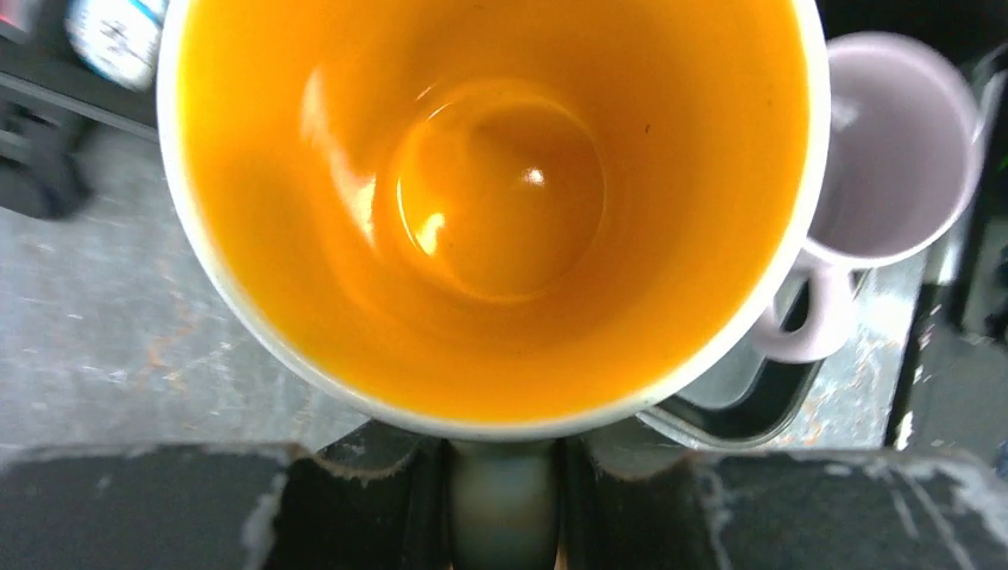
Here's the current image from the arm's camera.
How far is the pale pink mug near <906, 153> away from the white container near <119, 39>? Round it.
36 cm
